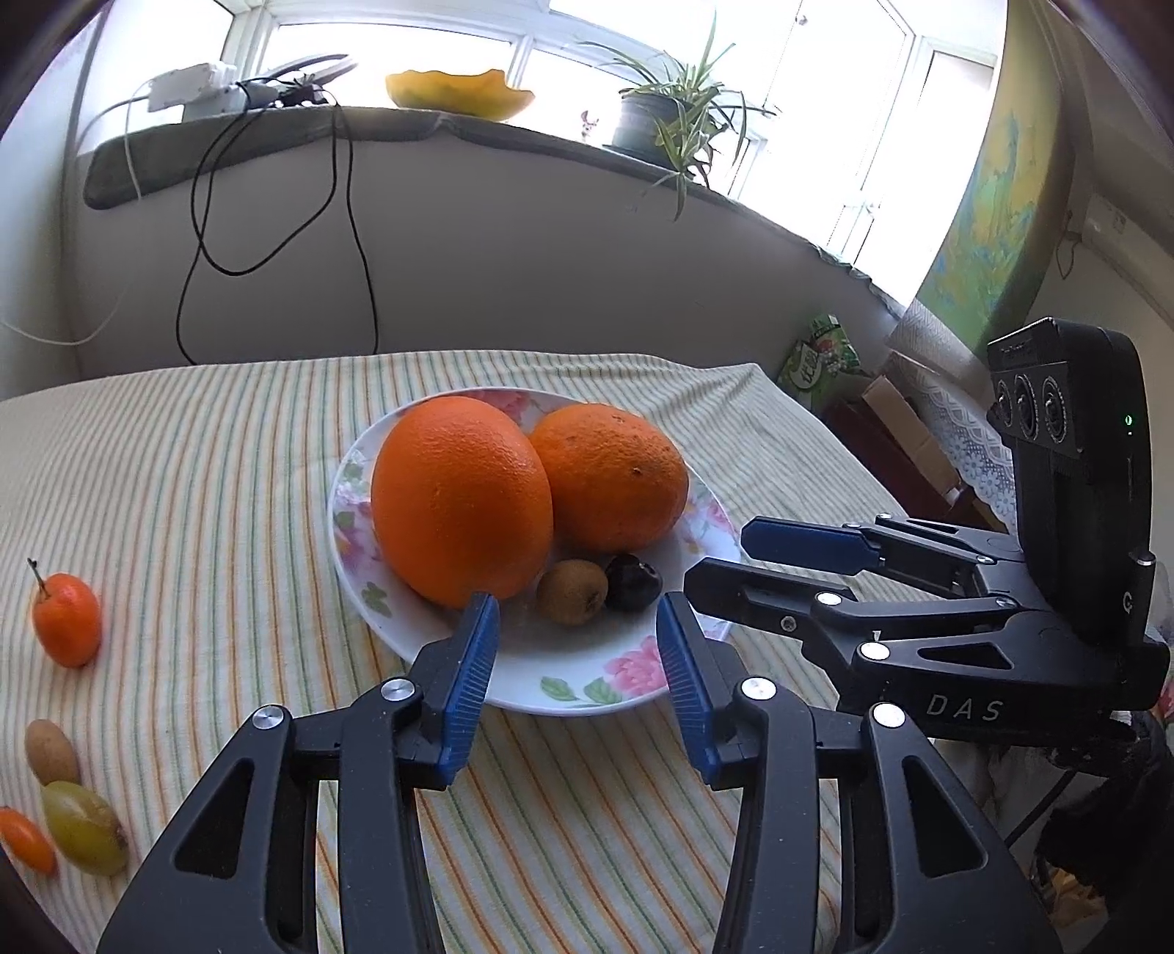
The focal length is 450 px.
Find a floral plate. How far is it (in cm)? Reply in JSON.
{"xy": [514, 665], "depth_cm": 14.1}
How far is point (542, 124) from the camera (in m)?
0.903
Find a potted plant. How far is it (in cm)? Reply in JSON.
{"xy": [661, 118], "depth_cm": 39.9}
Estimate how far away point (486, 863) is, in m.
0.100
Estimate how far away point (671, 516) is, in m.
0.189
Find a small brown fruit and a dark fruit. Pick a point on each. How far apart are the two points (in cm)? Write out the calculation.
Small brown fruit: pixel (573, 591), depth ≈ 16.2 cm
Dark fruit: pixel (633, 582), depth ≈ 17.7 cm
Difference in the image plane ≈ 2.4 cm
Depth difference = 17.7 - 16.2 = 1.5 cm
Straight-line distance = √(difference in the image plane² + depth difference²) = √(2.4² + 1.5²) = 2.8 cm
